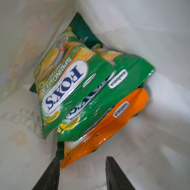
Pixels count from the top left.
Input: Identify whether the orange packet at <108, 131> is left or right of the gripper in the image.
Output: right
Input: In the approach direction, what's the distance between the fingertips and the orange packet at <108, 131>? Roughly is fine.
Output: 5 centimetres
